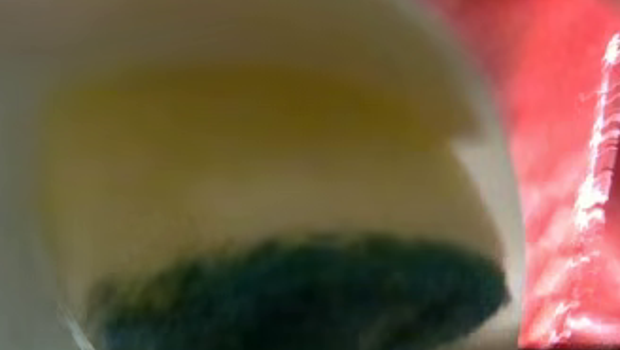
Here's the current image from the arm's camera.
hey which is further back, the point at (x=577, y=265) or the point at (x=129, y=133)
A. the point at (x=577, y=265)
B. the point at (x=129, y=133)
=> A
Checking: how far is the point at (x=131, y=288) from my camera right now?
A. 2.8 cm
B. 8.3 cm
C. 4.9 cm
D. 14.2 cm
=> B
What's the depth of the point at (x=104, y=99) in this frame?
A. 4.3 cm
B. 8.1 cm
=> B
